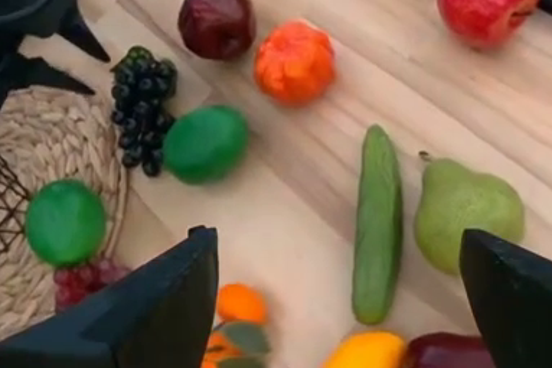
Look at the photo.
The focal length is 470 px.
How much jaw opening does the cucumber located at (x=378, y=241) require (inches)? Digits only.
1.5
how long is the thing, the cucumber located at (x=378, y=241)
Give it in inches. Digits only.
6.2
